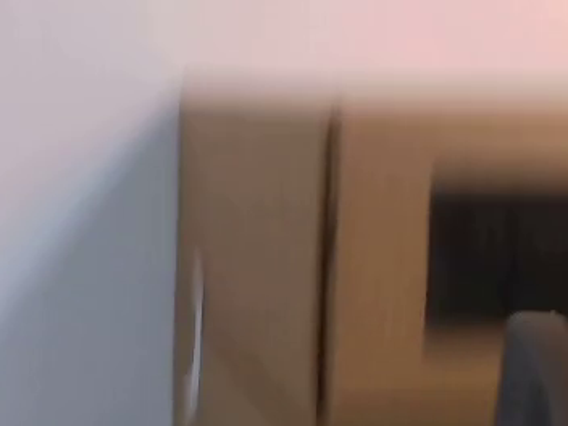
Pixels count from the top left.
the depth at point [99, 370]? Round it. Don't use digits.

Twenty-seven inches

What distance separates point [89, 210] from the camera? Round it. Don't use digits.

Twenty-six inches

How far does point [284, 73] lie from the point of view of this shot? Round it. Don't use digits.

Twenty-six inches

How much distance lies between point [62, 373] and point [284, 73], point to point? Round it. Don't use digits.

Ten inches

Find the depth of point [350, 75]. Round it. Don't use digits.

Twenty-seven inches

How far are point [89, 210] and point [350, 75] from each other? Round it. Don't use digits.

Eight inches

Measure point [55, 420] to point [99, 370], straight line. Round it. Don't use digits.

Two inches

Camera-to-point [37, 162] range? Round it. Don't use digits.

Twenty-five inches

